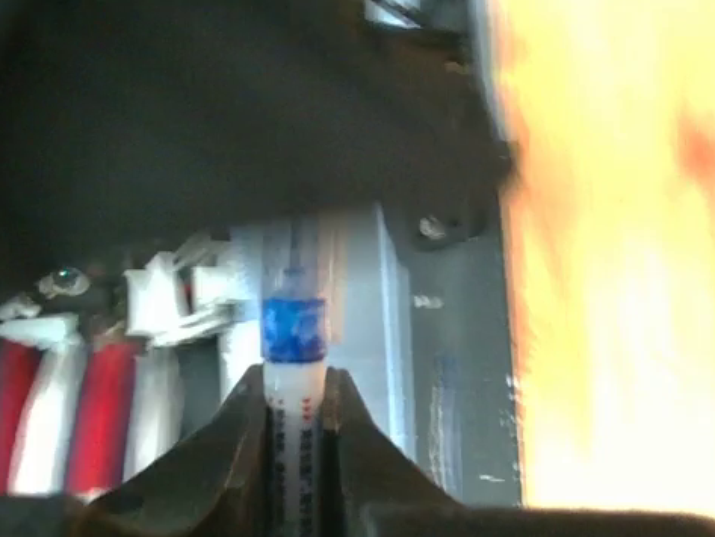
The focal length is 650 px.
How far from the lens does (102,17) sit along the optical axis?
0.09 meters

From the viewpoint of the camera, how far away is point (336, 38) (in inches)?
3.75

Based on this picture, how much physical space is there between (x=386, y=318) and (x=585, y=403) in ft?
0.59

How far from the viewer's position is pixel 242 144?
95mm

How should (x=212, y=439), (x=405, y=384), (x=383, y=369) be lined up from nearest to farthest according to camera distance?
(x=212, y=439)
(x=405, y=384)
(x=383, y=369)

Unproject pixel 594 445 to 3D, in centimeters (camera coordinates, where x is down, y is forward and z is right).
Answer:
(7.8, 28.8, 10.5)

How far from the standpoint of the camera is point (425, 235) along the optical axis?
0.41m

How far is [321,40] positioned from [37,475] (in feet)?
3.62

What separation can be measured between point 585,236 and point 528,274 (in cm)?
4.1

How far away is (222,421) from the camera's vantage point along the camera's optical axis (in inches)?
4.08

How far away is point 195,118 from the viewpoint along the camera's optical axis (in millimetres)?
92

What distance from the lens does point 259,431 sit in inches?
3.93

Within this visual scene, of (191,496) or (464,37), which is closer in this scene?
(191,496)

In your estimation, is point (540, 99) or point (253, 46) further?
point (540, 99)

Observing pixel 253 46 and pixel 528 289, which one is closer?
pixel 253 46

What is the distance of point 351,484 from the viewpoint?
0.08m

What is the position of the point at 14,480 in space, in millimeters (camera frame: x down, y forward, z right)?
(338, 997, -549)

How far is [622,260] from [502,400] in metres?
0.10

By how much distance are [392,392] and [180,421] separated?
2.324 ft

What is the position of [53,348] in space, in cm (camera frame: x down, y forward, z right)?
(13.7, 108.5, -52.1)

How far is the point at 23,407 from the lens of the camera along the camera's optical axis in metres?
1.04

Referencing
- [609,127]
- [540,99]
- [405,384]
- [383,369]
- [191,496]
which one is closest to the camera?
[191,496]

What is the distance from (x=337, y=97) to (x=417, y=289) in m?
0.33
